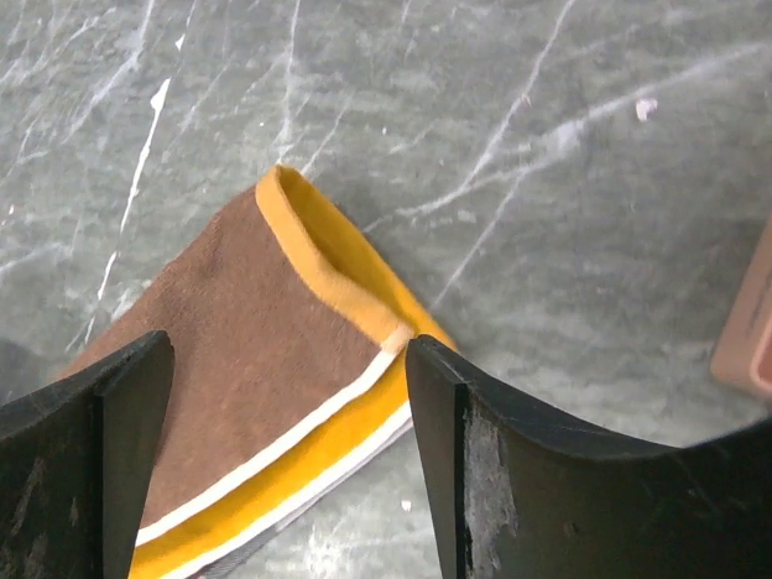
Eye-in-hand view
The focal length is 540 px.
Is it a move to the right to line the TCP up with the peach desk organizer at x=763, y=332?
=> Yes.
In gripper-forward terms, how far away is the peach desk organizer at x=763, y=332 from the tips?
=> ~1.6 cm.
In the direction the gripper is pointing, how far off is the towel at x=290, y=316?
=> ~6.5 cm.
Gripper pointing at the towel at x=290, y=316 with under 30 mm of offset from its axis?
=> No.
